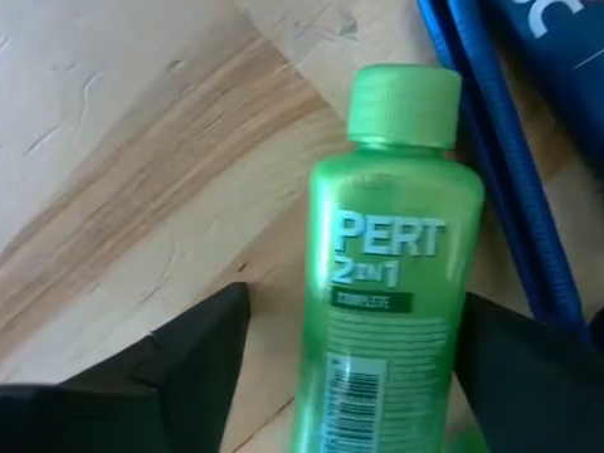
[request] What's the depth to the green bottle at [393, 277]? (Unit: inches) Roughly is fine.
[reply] 3 in
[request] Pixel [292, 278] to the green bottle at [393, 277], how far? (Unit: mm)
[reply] 37 mm
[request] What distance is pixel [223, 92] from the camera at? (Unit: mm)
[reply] 97 mm
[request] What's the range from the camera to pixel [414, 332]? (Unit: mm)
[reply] 80 mm
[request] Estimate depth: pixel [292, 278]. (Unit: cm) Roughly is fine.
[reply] 11 cm
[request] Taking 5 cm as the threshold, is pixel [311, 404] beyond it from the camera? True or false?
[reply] true
